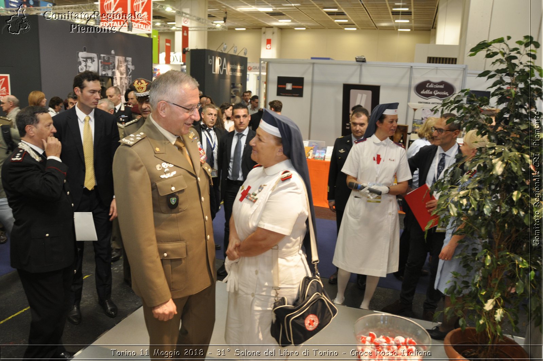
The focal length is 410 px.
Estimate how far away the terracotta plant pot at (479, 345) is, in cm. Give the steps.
Opposite edges: (444, 350), (526, 350)
Physical span ~ 38.1 cm
Span in the image = 526 - 444 = 82 px
Distance = focal length * physical span / span in the image = 410 * 38.1 / 82 = 190.5 cm
